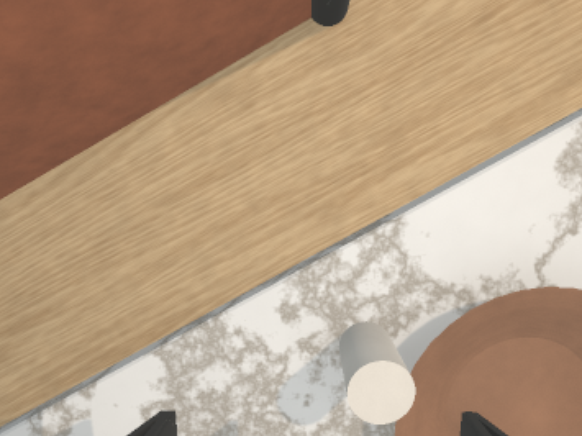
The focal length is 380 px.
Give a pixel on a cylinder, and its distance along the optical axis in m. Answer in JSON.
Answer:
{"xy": [374, 374], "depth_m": 0.178}

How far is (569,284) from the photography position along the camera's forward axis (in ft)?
0.737

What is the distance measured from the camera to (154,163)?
89.9cm

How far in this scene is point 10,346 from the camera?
94.7 cm

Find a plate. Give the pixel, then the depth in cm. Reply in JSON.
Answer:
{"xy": [543, 395], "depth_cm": 22.6}

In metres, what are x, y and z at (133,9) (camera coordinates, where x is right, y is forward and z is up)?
(-0.204, 0.549, 0.270)

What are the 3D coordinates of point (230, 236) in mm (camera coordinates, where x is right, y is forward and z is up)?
(-138, 901, -52)

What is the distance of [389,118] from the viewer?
0.864 m

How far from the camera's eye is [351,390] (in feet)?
0.588

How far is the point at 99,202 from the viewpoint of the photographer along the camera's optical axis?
912 mm

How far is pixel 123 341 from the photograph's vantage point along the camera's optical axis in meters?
0.932

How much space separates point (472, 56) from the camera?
2.774ft
